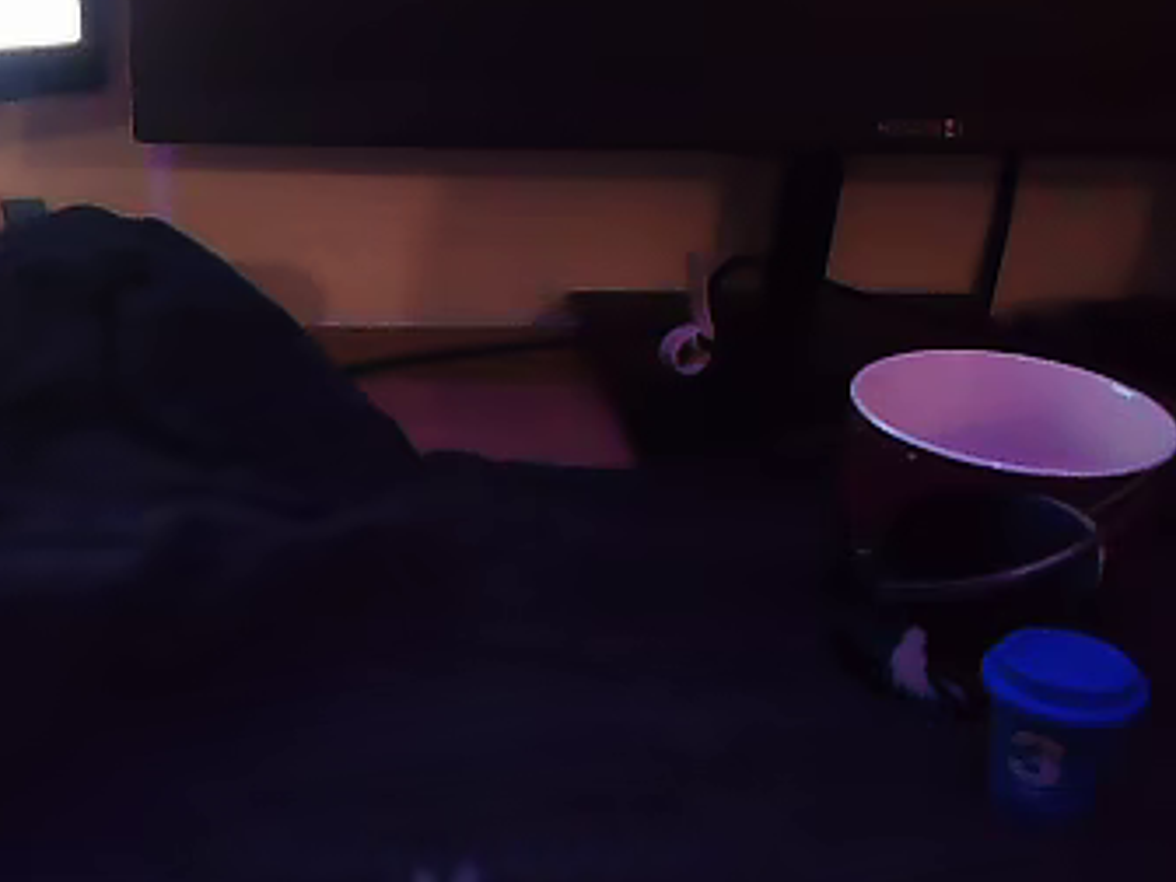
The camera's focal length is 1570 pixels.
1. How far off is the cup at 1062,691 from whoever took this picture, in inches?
14.3 inches
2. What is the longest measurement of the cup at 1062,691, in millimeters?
44 millimeters
